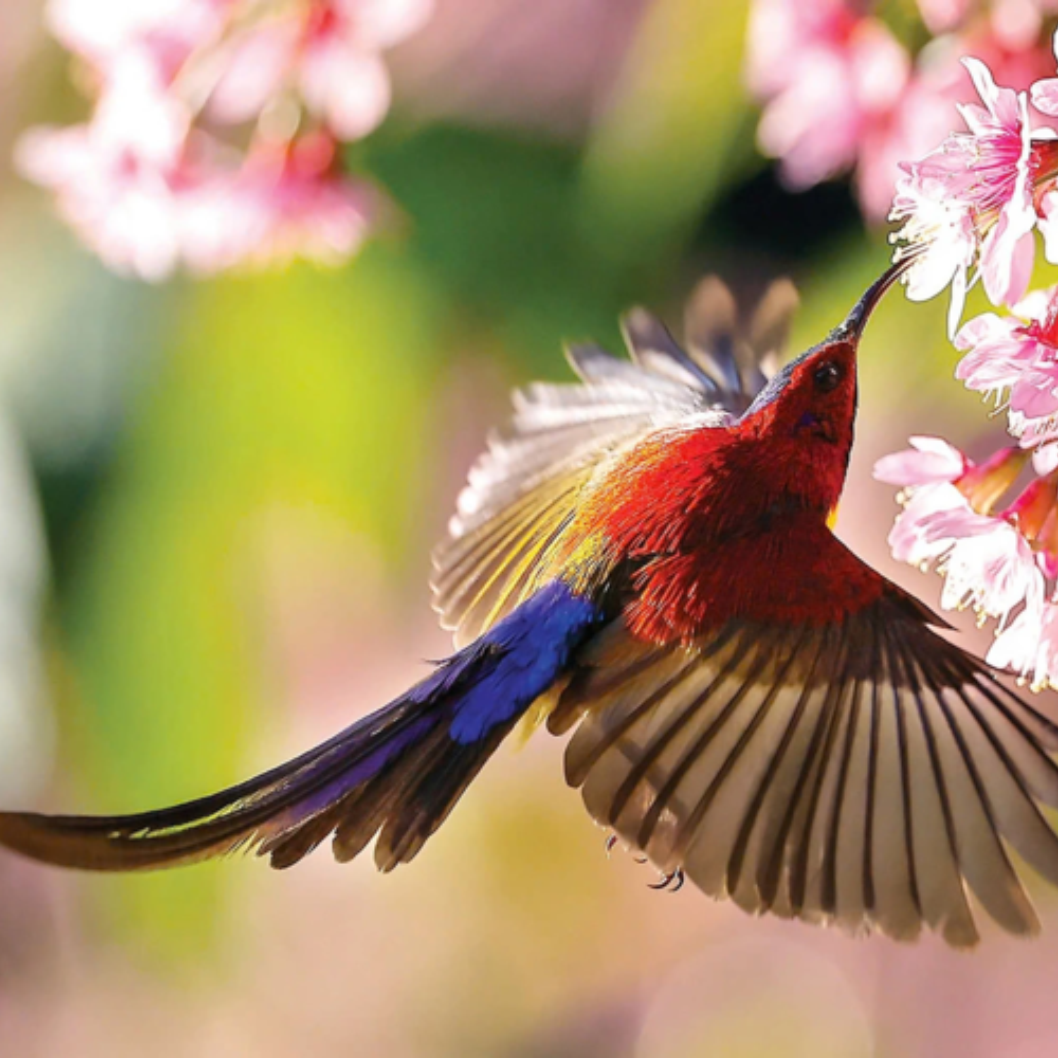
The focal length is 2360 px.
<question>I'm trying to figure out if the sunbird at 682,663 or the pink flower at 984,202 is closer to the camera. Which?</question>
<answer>The pink flower.</answer>
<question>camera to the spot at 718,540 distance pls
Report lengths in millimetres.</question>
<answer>280 mm.</answer>
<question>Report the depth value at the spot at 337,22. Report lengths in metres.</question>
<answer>0.372 m.</answer>
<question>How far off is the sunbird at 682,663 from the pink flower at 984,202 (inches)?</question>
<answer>3.0 in.</answer>
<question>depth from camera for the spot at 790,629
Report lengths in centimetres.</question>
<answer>28.2 cm.</answer>
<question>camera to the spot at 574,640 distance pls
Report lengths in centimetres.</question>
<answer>28.2 cm.</answer>
